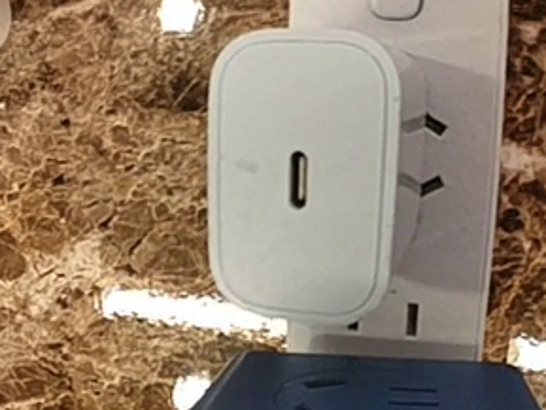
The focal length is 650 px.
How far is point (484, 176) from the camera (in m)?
0.122
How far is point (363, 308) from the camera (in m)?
0.093
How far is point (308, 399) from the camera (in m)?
0.102
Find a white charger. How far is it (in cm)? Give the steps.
Position in the image: (318, 110)
Edge pixels: (311, 323), (320, 30)
Span in pixels = √((320 - 311)² + (323 - 30)²) = 293 px
Real span ≈ 4.2 cm
Depth = focal length × real span / span in pixels = 650 × 4.2 / 293 = 9.3 cm
